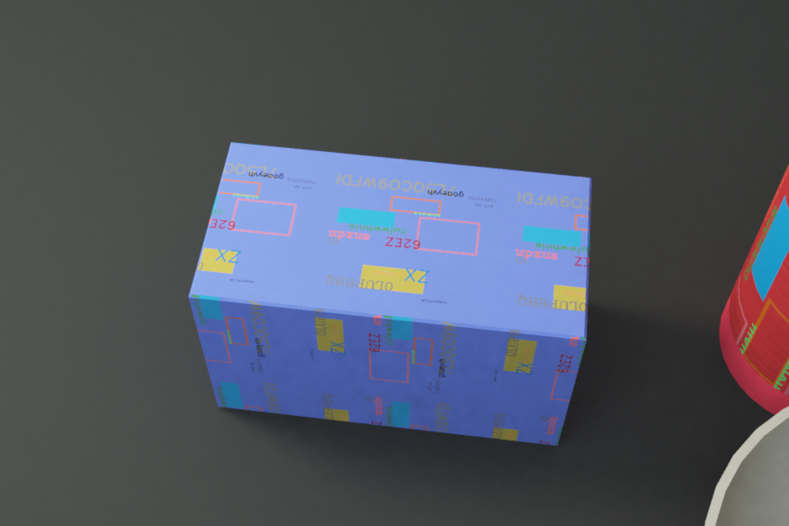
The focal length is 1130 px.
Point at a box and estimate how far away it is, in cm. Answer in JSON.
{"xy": [395, 292], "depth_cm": 34.5}
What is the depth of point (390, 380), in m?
0.37
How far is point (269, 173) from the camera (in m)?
0.37
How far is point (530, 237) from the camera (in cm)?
35.8
